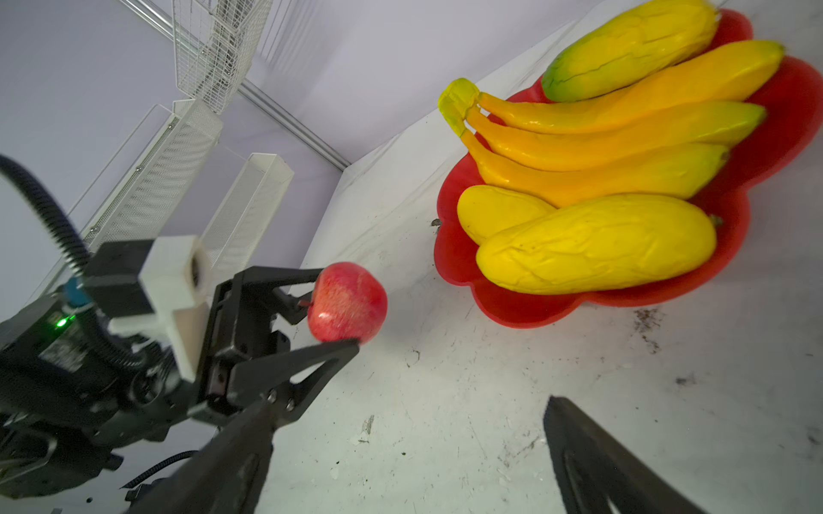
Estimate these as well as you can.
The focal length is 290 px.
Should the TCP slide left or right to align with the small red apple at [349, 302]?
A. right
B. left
B
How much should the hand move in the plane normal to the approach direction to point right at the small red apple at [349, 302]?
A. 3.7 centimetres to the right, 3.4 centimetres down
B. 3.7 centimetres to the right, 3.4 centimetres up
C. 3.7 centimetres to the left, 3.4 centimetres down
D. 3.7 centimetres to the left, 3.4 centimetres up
C
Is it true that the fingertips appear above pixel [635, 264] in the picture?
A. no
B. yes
A
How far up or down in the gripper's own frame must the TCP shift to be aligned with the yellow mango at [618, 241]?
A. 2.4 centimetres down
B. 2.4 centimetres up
B
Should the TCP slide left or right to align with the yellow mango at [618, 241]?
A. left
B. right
B
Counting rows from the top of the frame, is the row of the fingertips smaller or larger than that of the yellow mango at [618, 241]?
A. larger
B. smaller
A
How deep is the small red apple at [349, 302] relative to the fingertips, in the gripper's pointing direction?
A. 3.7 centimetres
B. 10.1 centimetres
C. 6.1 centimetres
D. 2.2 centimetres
B
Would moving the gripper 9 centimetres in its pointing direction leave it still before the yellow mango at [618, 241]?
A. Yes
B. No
B
